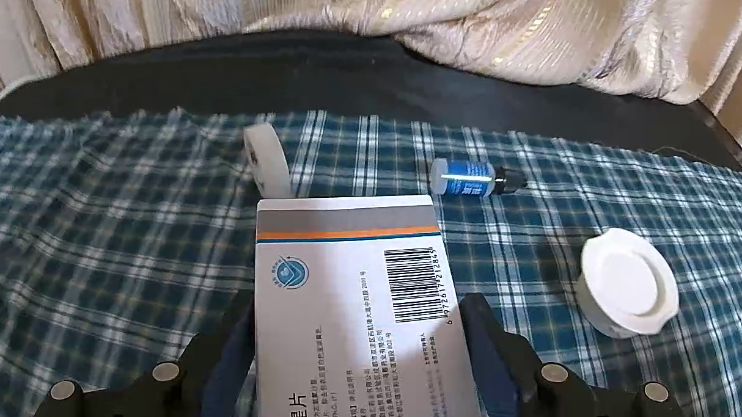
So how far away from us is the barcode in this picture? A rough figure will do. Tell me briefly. Looks like 0.12 m.
